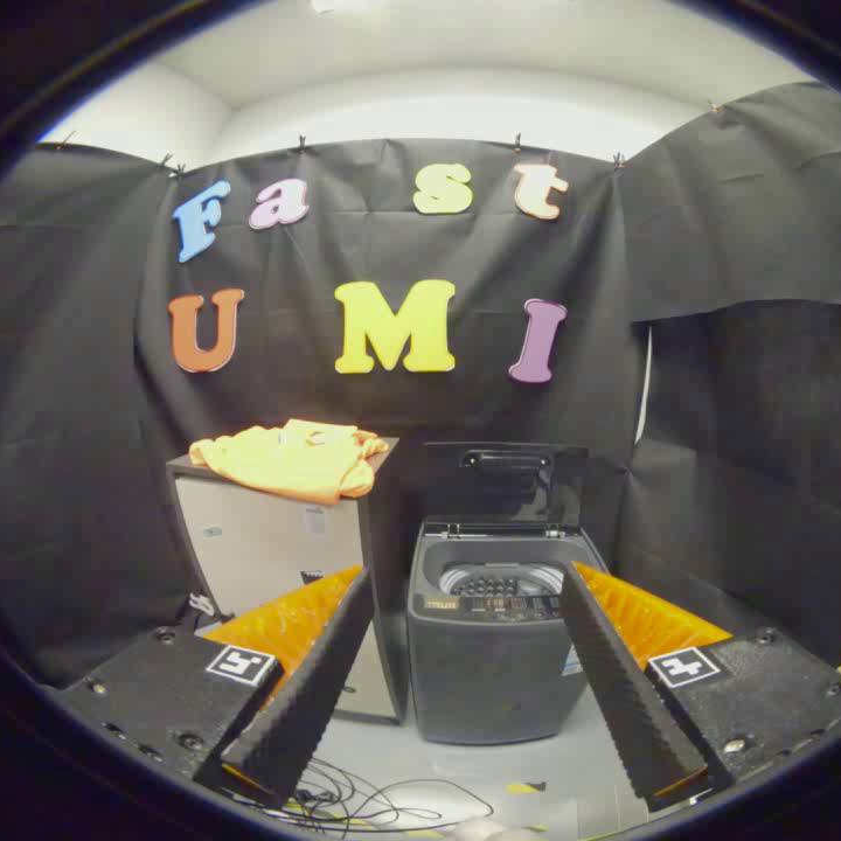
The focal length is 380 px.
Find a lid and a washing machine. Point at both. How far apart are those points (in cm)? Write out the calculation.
Lid: at (493, 482), depth ≈ 83.4 cm
Washing machine: at (504, 541), depth ≈ 83.1 cm
Difference across the image ≈ 16.1 cm
Depth difference = 83.4 - 83.1 = 0.3 cm
Straight-line distance = sqrt(difference across the image^2 + depth difference^2) = sqrt(16.1^2 + 0.3^2) = 16.1 cm
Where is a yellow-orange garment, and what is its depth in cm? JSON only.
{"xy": [301, 463], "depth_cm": 55.3}
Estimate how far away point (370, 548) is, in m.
0.553
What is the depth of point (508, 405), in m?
1.166
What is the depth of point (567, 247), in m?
1.033
